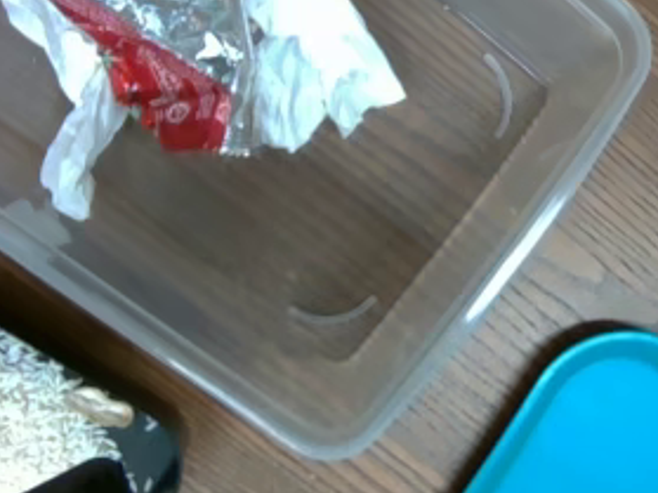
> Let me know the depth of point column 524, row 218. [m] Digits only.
0.254
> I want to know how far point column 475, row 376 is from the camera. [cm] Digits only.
34.9
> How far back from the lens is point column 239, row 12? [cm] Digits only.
30.4
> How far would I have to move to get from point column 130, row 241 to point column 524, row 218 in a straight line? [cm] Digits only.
17.9
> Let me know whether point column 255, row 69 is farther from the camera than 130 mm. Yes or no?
Yes.
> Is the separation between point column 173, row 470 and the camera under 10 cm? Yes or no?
No.
